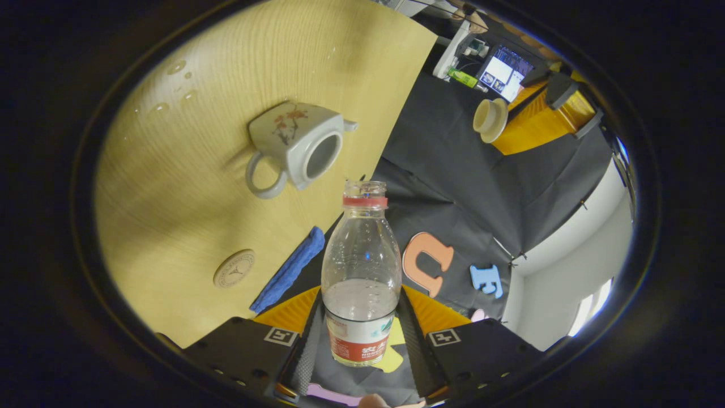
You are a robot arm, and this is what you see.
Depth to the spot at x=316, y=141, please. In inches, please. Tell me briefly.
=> About 3.7 inches from the camera.
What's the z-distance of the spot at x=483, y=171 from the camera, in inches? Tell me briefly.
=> 31.1 inches from the camera.
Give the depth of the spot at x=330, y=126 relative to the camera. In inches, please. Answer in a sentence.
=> The camera is 3.9 inches from the spot at x=330, y=126.
